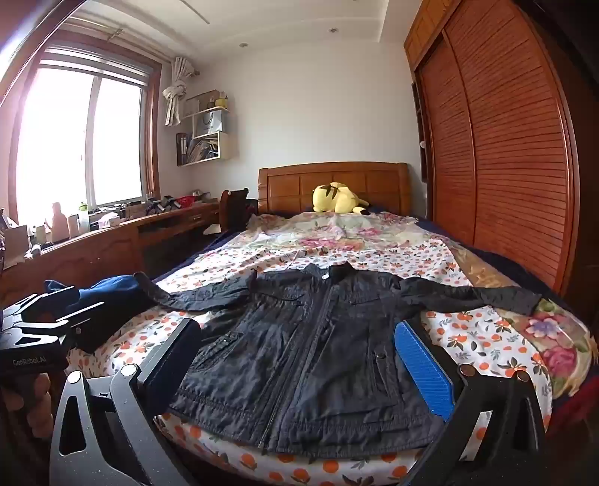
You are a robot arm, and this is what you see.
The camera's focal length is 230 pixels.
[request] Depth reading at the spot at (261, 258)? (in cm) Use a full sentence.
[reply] The z-distance from the camera to the spot at (261, 258) is 104.6 centimeters.
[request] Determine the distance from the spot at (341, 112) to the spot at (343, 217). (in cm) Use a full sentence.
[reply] The real-world distance between the spot at (341, 112) and the spot at (343, 217) is approximately 108.2 centimeters.
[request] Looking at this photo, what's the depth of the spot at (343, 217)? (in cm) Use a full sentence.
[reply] The spot at (343, 217) lies at roughly 168.0 centimeters from the camera.
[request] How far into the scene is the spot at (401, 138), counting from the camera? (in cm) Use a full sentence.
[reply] Measured from the camera, the spot at (401, 138) is 181.5 centimeters away.
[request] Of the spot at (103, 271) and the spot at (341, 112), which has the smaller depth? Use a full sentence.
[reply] Looking at the spot at (103, 271) and the spot at (341, 112), the camera sits closer to the spot at (103, 271).
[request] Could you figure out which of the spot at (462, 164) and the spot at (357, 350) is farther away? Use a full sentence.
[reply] Between the spot at (462, 164) and the spot at (357, 350), the greater distance from the camera belongs to the spot at (462, 164).
